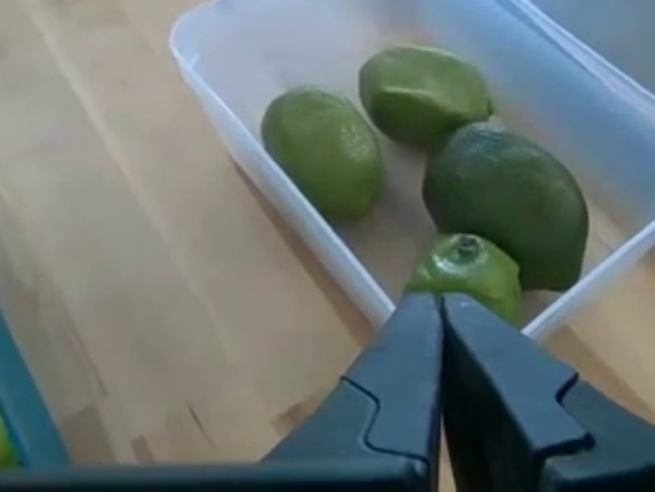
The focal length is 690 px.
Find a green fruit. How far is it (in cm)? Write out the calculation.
Pixel: (500, 190)
Edges: (440, 154), (582, 251)
Size in pixels = √((582 − 440)² + (251 − 154)²) = 172 px
Real size ≈ 6.5 cm
Depth = focal length × real size ÷ size in pixels = 690 × 6.5 ÷ 172 = 26.1 cm
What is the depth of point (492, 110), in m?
0.30
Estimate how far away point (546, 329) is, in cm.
23.8
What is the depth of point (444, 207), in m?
0.27
